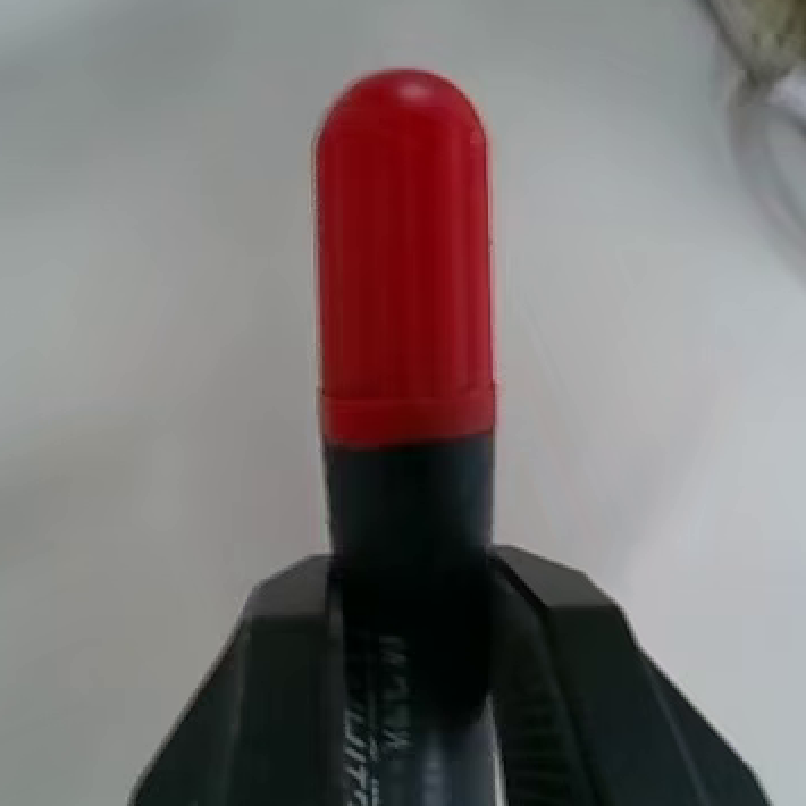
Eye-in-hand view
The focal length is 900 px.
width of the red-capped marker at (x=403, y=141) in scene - 1.6 cm.
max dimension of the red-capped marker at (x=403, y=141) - 3.3 cm.
